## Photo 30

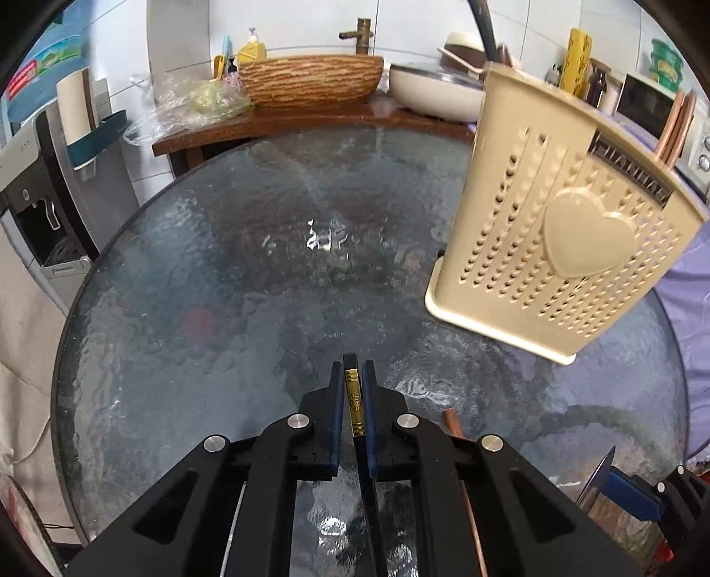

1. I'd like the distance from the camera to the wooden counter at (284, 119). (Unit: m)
0.483
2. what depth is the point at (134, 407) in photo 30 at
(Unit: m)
0.126
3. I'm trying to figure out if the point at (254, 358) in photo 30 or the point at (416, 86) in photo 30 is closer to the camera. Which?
point at (254, 358) in photo 30
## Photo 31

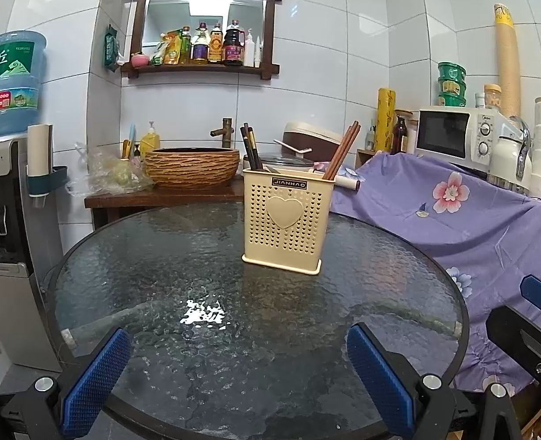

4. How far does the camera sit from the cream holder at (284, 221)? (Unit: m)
0.424
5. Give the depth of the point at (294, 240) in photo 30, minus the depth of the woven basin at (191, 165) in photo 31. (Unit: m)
-0.685
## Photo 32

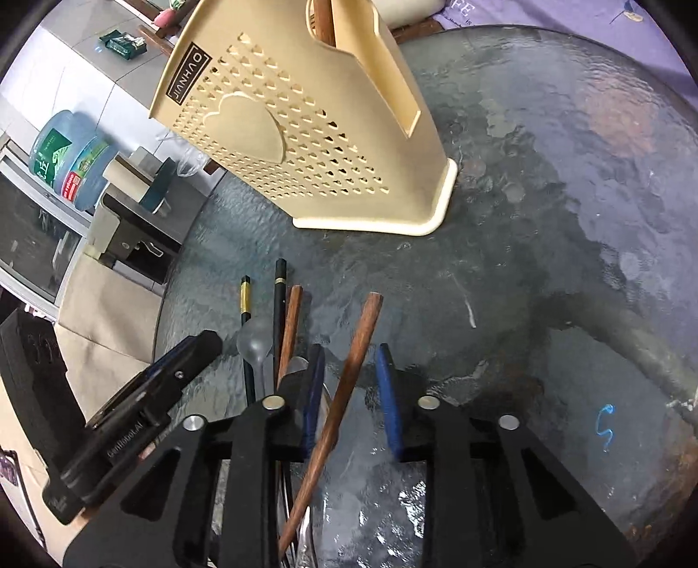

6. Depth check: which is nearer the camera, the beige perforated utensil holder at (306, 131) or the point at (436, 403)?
point at (436, 403)
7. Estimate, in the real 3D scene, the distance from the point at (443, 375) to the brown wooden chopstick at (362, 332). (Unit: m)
0.043
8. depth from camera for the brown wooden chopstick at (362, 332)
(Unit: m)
0.122
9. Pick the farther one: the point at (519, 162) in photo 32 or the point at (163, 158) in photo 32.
point at (163, 158) in photo 32
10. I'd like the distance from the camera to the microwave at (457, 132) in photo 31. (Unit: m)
0.876
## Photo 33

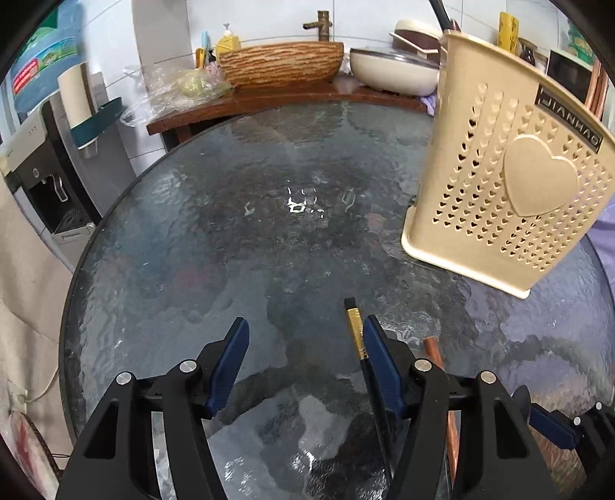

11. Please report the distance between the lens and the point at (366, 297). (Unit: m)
0.153
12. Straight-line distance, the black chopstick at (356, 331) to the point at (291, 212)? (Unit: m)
0.119
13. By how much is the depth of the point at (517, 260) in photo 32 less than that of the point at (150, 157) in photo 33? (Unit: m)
0.513
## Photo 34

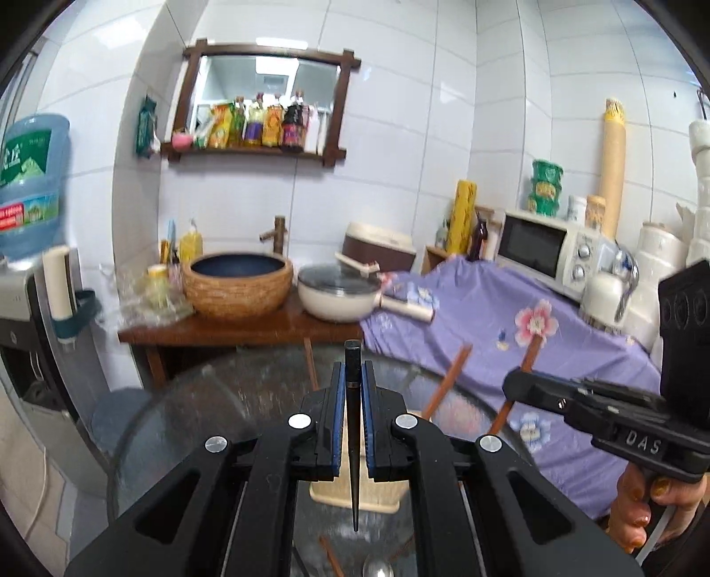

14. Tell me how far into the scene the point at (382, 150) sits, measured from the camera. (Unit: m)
1.108
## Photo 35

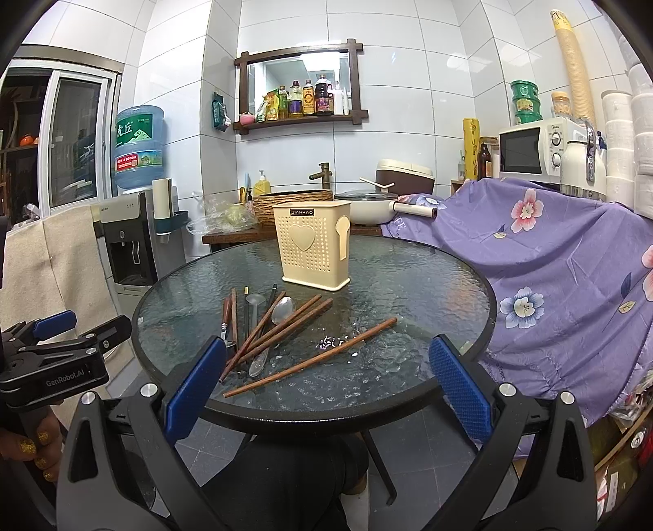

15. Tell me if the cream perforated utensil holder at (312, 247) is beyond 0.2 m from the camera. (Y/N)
Y.
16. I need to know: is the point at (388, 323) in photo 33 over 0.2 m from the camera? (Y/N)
N.
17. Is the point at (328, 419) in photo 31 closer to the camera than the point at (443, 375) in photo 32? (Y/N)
N.
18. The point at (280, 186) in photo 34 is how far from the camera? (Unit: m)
1.034
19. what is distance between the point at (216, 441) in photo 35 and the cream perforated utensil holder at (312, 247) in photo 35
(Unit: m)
0.881
